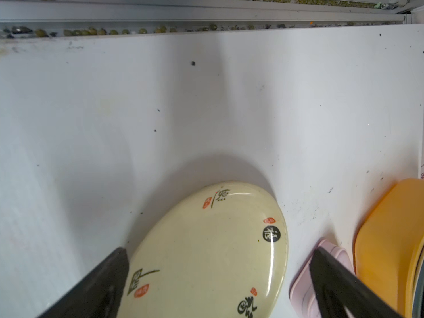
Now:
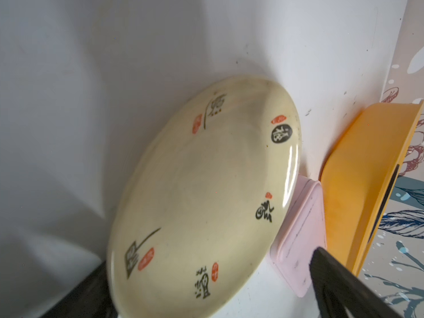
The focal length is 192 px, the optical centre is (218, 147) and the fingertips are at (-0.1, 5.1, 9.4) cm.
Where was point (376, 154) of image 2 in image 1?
[402, 230]
